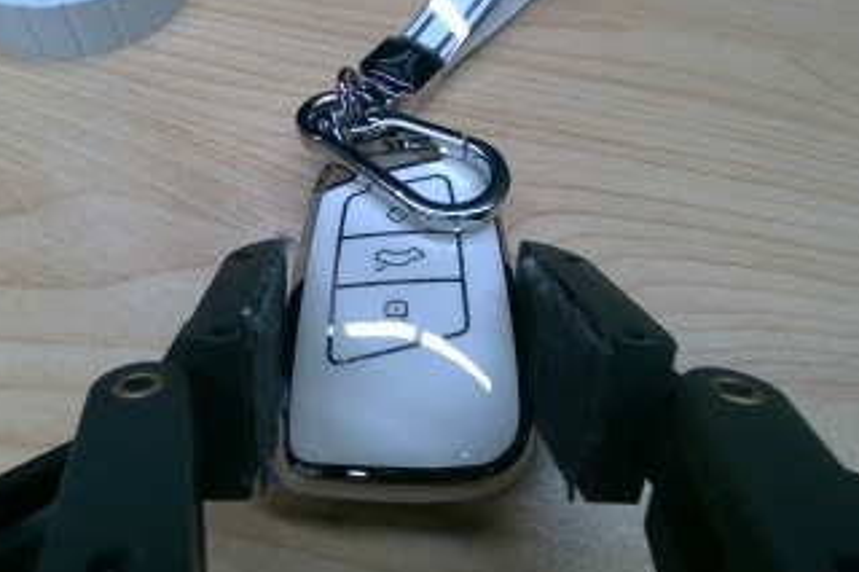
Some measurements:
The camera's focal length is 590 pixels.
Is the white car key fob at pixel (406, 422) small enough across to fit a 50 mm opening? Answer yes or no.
Yes

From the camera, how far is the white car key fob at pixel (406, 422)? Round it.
Approximately 8 cm

